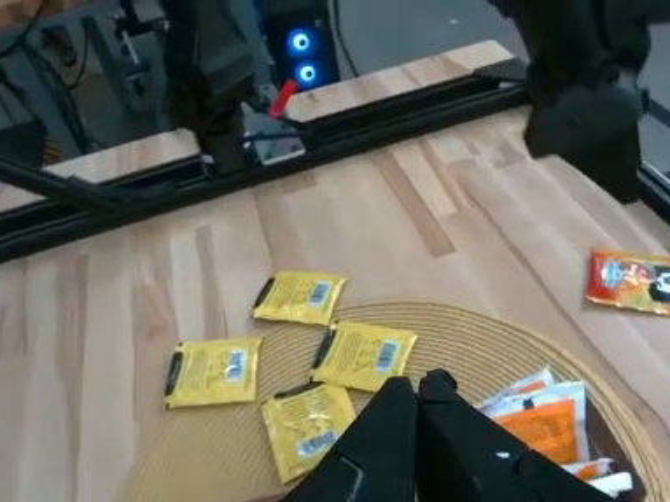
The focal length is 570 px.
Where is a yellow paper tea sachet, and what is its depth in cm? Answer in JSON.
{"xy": [214, 368], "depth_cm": 46.8}
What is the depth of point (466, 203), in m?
0.57
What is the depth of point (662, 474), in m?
0.36
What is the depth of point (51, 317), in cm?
54.9
